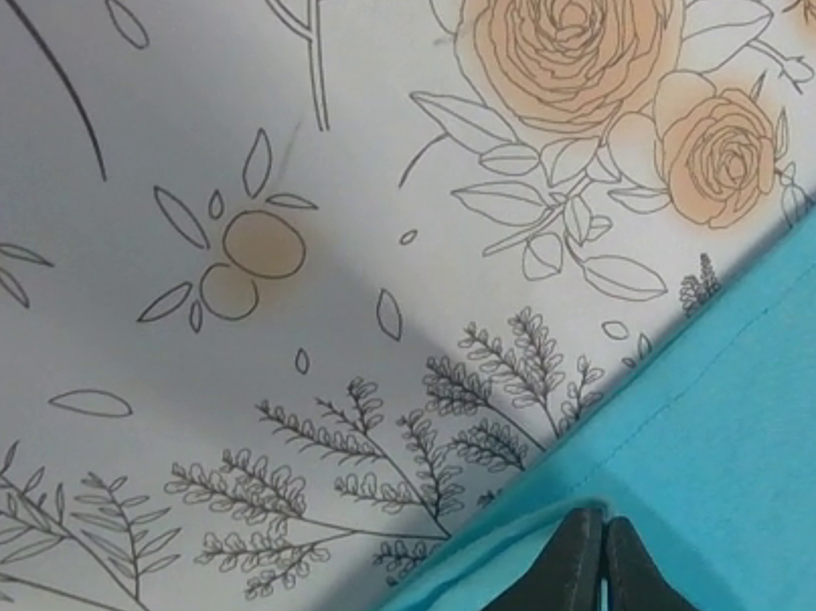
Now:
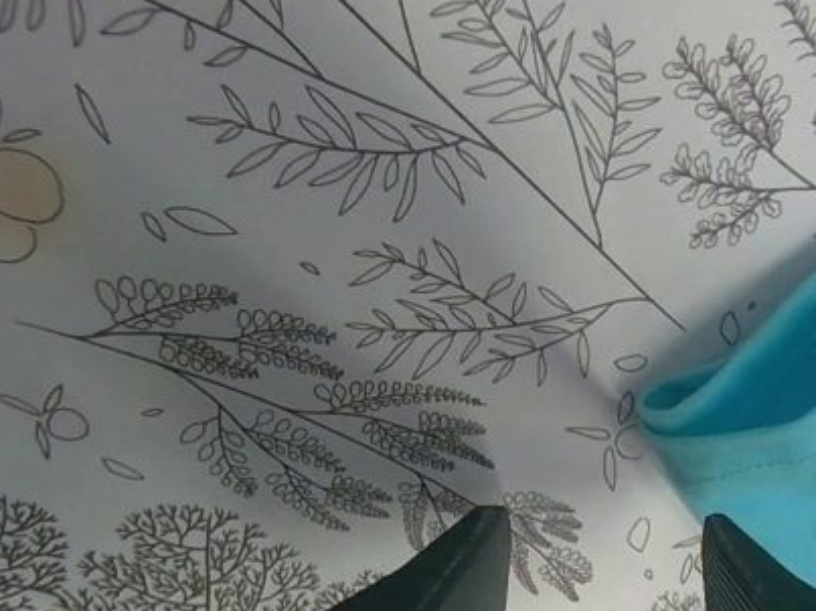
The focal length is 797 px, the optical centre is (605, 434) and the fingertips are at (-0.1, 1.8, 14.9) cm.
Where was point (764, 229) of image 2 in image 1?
[318, 571]
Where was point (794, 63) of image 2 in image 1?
[298, 454]
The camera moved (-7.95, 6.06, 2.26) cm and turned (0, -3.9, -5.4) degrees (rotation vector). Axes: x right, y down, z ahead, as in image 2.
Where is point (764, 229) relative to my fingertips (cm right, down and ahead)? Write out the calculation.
Match in image 1: (318, 571)
Lens distortion: small
Without the rotation = (318, 571) rotated by (0, 3.9, 5.4) degrees = (367, 543)
Disparity in x = 367 - 764 = -397 px
Pixels from centre = 367 - 605 = -238 px
Depth = (focal length * move right - pixels from centre * move ahead) / disparity = (797 * (-7.95) - (-238) * 2.26) / (-397) = (-6336.15 - (-537.88)) / (-397) = -5798.27 / (-397) = 14.6 cm
Right of the camera = (x - centre x) * depth / focal length = (764 - 605) * 14.6 / 797 = 2.9 cm
Down from the camera = (y - centre y) * depth / focal length = (229 - 434) * 14.6 / 797 = -3.8 cm
From the fingertips = (right, down, depth) - fingertips = (2.9, -3.8, 14.6) - (-0.1, 1.8, 14.9) = (3.0, -5.6, -0.3) cm
Would closing now pinch that exact spot? no
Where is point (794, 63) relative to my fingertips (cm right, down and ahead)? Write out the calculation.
Match in image 1: (298, 454)
Lens distortion: small
Without the rotation = (298, 454) rotated by (0, 3.9, 5.4) degrees = (358, 428)
Disparity in x = 358 - 794 = -436 px
Pixels from centre = 358 - 605 = -247 px
Depth = (focal length * move right - pixels from centre * move ahead) / disparity = (797 * (-7.95) - (-247) * 2.26) / (-436) = (-6336.15 - (-558.22)) / (-436) = -5777.93 / (-436) = 13.3 cm
Right of the camera = (x - centre x) * depth / focal length = (794 - 605) * 13.3 / 797 = 3.2 cm
Down from the camera = (y - centre y) * depth / focal length = (63 - 434) * 13.3 / 797 = -6.2 cm
From the fingertips = (right, down, depth) - fingertips = (3.2, -6.2, 13.3) - (-0.1, 1.8, 14.9) = (3.3, -8.0, -1.6) cm
Would closing now pinch that exact spot? no
